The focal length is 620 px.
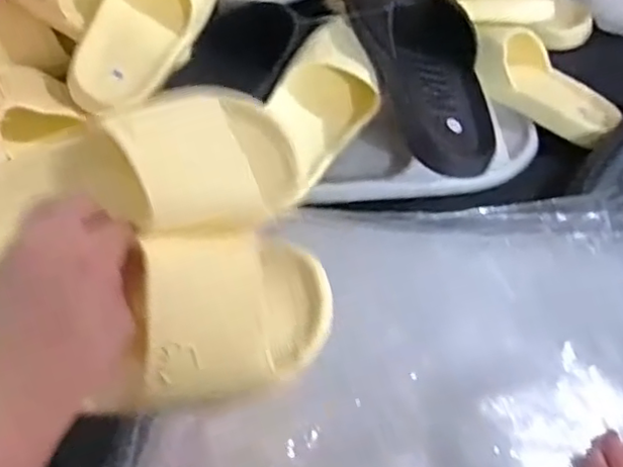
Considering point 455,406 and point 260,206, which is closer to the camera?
point 260,206

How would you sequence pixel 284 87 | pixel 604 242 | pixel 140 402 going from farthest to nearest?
pixel 284 87 > pixel 604 242 > pixel 140 402

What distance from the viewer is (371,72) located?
2.039ft

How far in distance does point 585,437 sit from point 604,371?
57 millimetres

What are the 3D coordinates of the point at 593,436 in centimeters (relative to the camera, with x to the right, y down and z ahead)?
(21.5, 15.8, 49.3)

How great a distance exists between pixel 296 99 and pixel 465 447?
0.360 m

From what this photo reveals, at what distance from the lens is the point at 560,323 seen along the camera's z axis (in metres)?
0.534

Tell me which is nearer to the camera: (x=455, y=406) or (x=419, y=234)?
(x=455, y=406)

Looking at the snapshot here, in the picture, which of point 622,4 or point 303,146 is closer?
point 303,146

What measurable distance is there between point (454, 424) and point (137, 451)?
249 mm

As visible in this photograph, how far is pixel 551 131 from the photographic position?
0.689 metres

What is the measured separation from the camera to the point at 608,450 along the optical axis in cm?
48.1

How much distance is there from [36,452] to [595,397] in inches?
16.59

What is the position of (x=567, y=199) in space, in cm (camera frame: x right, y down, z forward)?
(22.7, -2.8, 59.6)

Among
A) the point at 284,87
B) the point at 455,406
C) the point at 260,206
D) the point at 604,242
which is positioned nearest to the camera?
the point at 260,206

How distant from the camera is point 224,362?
1.176 feet

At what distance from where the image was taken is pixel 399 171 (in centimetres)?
64.7

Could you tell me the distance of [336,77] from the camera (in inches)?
24.63

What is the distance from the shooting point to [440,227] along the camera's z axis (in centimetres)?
59.1

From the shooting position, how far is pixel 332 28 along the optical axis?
0.657m

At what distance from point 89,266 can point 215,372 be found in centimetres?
9.6

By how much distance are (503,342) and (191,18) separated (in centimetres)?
42.0

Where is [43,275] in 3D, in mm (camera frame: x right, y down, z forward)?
(-144, 22, 320)
